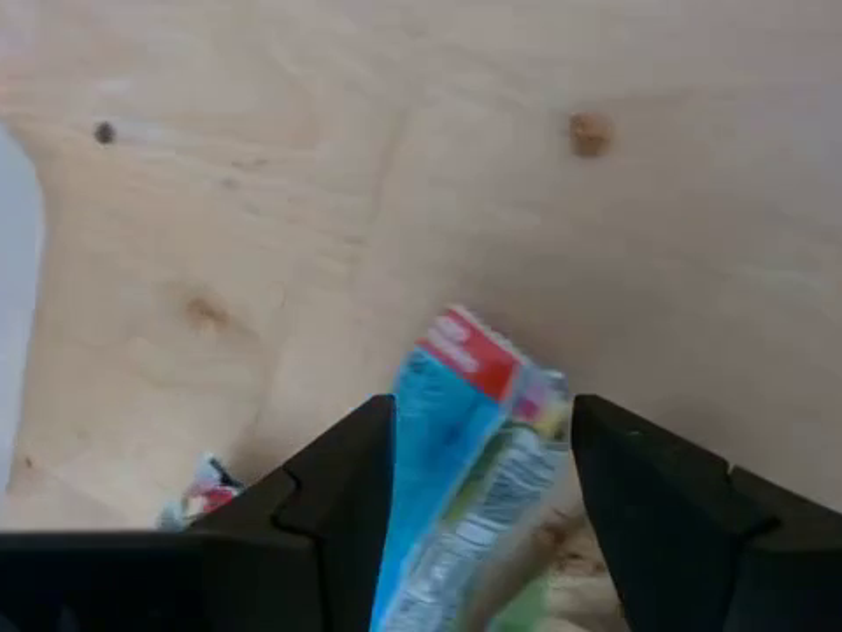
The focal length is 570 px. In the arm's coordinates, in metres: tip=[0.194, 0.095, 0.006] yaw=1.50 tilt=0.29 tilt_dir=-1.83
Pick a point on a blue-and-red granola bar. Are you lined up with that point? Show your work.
Blue-and-red granola bar: pixel (469, 439)
Going straight down, the gripper lands at: (491, 406)
Error right in the image ≈ -0.004 m
Error up in the image ≈ -0.007 m
Image right, in the arm's axes = (cos(yaw), sin(yaw)) = (cos(1.50), sin(1.50)) = (0.071, 0.997)
Image up, in the arm's axes = (-sin(yaw), cos(yaw)) = (-0.997, 0.071)
Move = error right * image right + error up * image up = -0.004 * (0.071, 0.997) + (-0.007) * (-0.997, 0.071) = (0.007, -0.004) m
New position = tip + move = (0.194, 0.095) + (0.007, -0.004) = (0.201, 0.091) m
Length of the move = sqrt(0.007^2 + (-0.004)^2) = 0.008 m
Lined up (within 0.02 m)? 0.008 < 0.02, so yes
